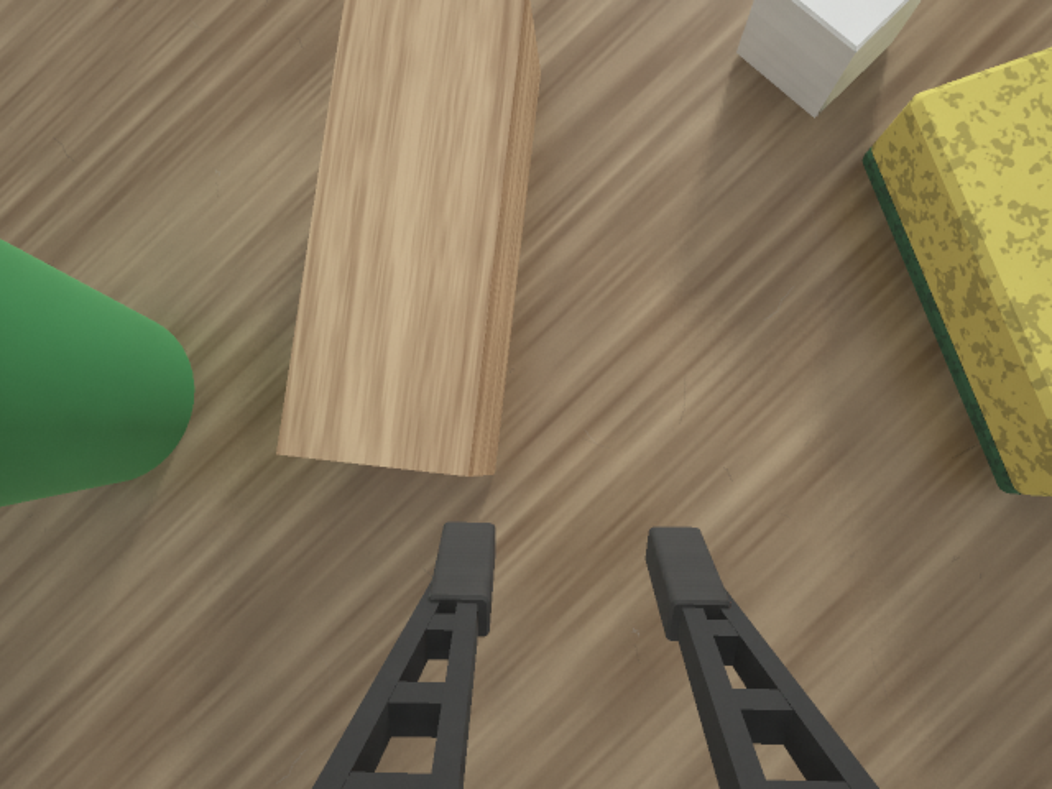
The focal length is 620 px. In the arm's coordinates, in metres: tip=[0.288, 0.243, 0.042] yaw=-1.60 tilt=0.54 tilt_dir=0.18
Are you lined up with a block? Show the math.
Block: pixel (415, 237)
Spot straight below the gripper: (581, 512)
Error right in the picture ≈ -0.045 m
Error up in the picture ≈ 0.075 m
Picture right, in the arm's axes = (cos(yaw), sin(yaw)) = (cos(-1.60), sin(-1.60)) = (-0.029, -1.000)
Picture up, in the arm's axes = (-sin(yaw), cos(yaw)) = (1.000, -0.029)
Move = error right * picture right + error up * picture up = -0.045 * (-0.029, -1.000) + 0.075 * (1.000, -0.029) = (0.076, 0.043) m
Goal = tip + move = (0.288, 0.243) + (0.076, 0.043) = (0.364, 0.286) m
Length of the move = sqrt(0.076^2 + 0.043^2) = 0.087 m
Lined up (within 0.02 m)? 0.087 >= 0.02, so no
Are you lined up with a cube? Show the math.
Cube: pixel (819, 43)
Spot straight below the gripper: (581, 512)
Error right in the picture ≈ 0.065 m
Error up in the picture ≈ 0.135 m
Picture right, in the arm's axes = (cos(yaw), sin(yaw)) = (cos(-1.60), sin(-1.60)) = (-0.029, -1.000)
Picture up, in the arm's axes = (-sin(yaw), cos(yaw)) = (1.000, -0.029)
Move = error right * picture right + error up * picture up = 0.065 * (-0.029, -1.000) + 0.135 * (1.000, -0.029) = (0.133, -0.069) m
Goal = tip + move = (0.288, 0.243) + (0.133, -0.069) = (0.421, 0.174) m
Length of the move = sqrt(0.133^2 + (-0.069)^2) = 0.150 m
Lined up (within 0.02 m)? 0.150 >= 0.02, so no
